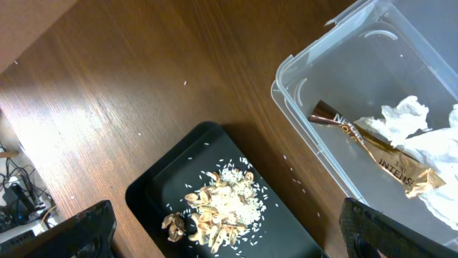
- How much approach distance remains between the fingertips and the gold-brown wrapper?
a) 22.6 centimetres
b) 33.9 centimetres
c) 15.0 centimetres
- c
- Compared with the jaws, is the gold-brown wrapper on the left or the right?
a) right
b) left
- a
